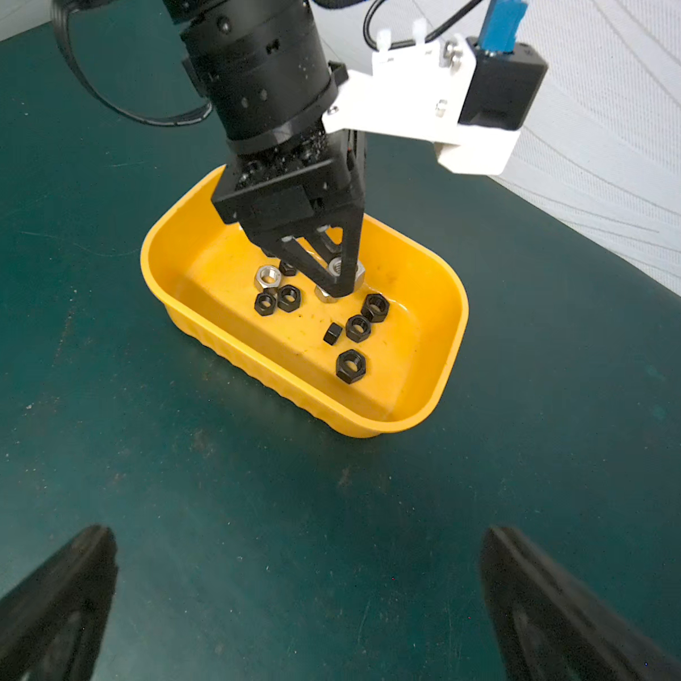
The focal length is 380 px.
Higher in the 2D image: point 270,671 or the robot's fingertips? the robot's fingertips
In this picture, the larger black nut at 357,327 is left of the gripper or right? right
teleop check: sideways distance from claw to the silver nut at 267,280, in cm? 2.8 left
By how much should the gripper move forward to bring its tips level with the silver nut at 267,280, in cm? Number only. 29.4
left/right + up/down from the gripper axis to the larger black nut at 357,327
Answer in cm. 6.0 right / 7.1 down
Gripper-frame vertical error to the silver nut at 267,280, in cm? 3.6 down
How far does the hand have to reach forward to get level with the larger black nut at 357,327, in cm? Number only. 26.7
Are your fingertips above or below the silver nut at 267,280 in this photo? below
